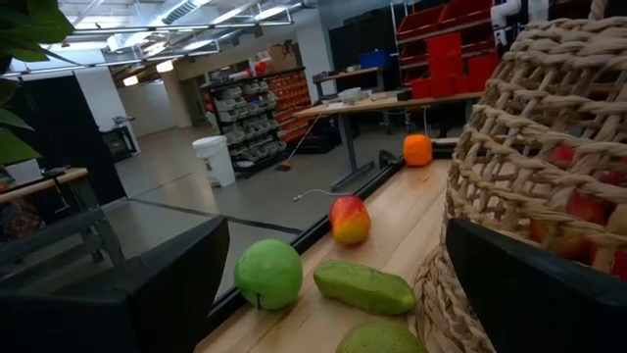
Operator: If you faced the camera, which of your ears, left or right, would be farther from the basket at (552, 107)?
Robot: right
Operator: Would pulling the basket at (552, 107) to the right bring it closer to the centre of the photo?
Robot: no
